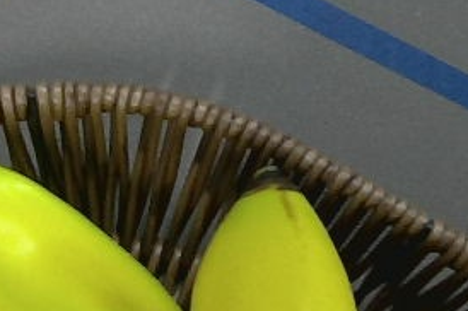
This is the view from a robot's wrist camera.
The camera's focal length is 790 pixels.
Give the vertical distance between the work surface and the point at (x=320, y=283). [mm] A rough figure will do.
88
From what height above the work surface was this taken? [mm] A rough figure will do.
227
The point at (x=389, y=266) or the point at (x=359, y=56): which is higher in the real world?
point at (x=389, y=266)
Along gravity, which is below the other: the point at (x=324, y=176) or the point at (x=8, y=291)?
point at (x=324, y=176)
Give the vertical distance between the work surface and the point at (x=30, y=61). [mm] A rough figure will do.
0
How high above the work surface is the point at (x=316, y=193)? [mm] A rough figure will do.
44
